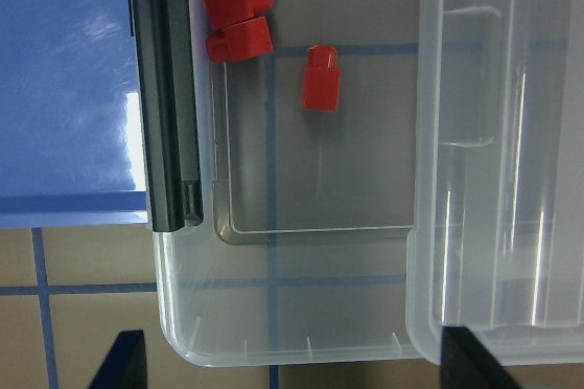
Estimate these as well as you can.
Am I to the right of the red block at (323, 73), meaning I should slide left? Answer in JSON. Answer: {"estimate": false}
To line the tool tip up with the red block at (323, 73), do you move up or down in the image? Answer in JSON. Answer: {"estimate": "up"}
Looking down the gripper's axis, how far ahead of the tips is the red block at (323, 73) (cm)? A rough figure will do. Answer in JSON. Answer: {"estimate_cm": 28}
